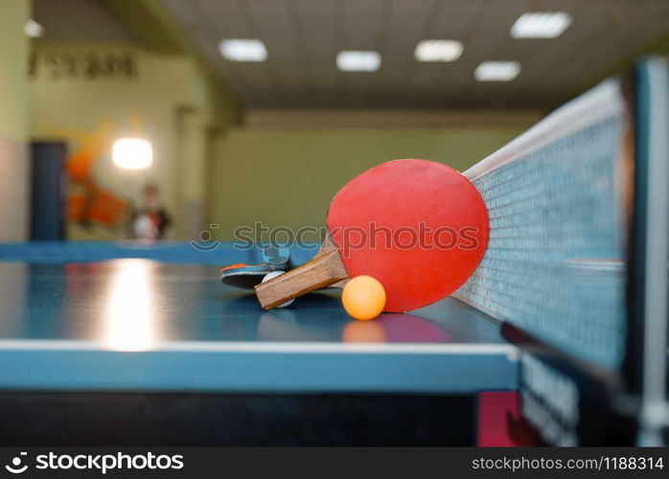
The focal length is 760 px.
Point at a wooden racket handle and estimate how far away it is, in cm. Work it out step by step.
Pixel: (302, 280)
Edges: (258, 300), (341, 262)
Span in pixels = sqrt((341 - 258)^2 + (300 - 262)^2) = 91 px
Real span ≈ 8.7 cm
Distance from the camera = focal length * real span / span in pixels = 760 * 8.7 / 91 = 72.7 cm
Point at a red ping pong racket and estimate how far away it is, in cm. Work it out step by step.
Pixel: (397, 237)
Edges: (255, 288), (483, 204)
Span in pixels = sqrt((483 - 255)^2 + (288 - 204)^2) = 243 px
Real span ≈ 23.1 cm
Distance from the camera = focal length * real span / span in pixels = 760 * 23.1 / 243 = 72.2 cm
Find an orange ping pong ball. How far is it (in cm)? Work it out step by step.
Pixel: (363, 297)
Edges: (356, 276), (371, 318)
Span in pixels = sqrt((371 - 356)^2 + (318 - 276)^2) = 45 px
Real span ≈ 4.1 cm
Distance from the camera = focal length * real span / span in pixels = 760 * 4.1 / 45 = 69.2 cm
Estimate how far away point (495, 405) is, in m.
0.587
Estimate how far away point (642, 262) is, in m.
0.478
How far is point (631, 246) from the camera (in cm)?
47.8
